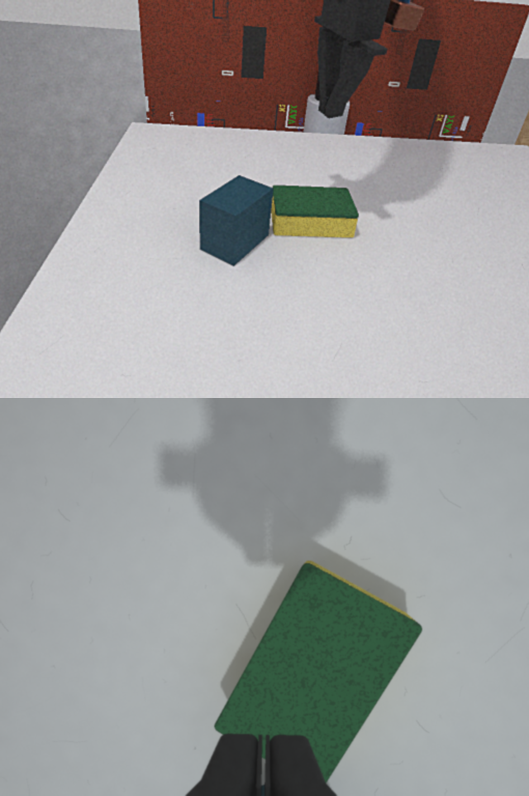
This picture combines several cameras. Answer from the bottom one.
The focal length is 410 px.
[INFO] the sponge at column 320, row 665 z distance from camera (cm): 20.3
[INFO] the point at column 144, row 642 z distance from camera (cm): 25.2
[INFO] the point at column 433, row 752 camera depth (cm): 23.6
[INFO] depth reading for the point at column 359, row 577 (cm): 22.9
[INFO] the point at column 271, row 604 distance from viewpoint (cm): 23.8
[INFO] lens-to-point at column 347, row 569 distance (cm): 23.0
